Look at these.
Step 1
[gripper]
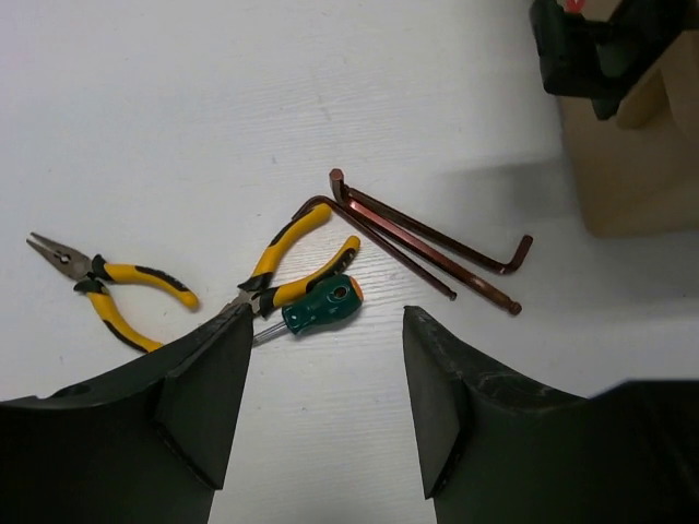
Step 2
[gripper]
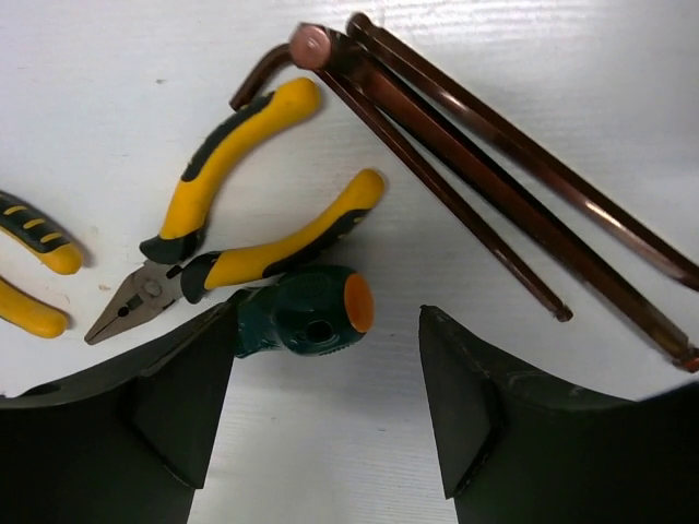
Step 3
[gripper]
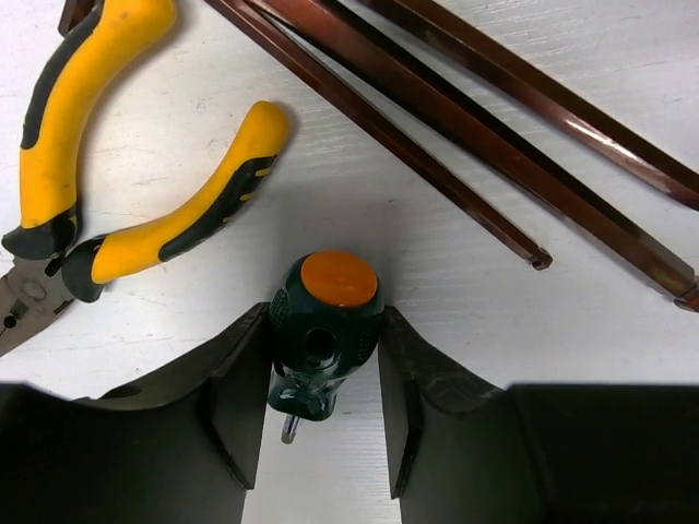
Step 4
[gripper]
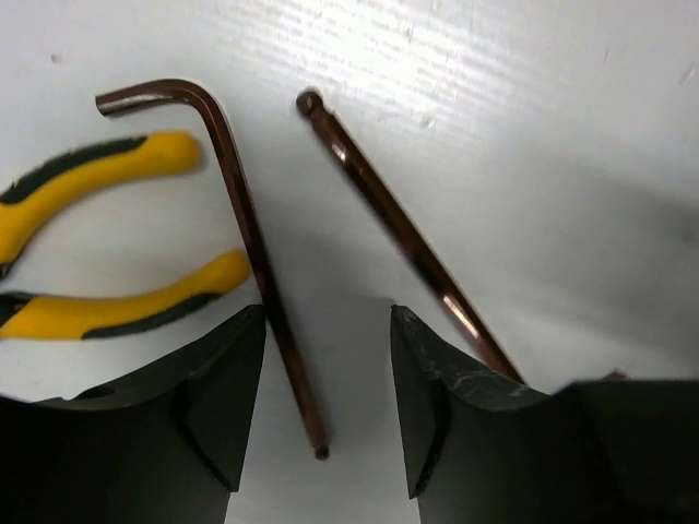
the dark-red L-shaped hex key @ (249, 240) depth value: 13.9 cm
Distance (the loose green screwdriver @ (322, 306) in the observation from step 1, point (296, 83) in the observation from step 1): 21.6 cm
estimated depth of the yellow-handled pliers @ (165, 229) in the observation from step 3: 12.6 cm
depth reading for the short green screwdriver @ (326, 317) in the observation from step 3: 11.9 cm
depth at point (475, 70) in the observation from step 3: 10.3 cm
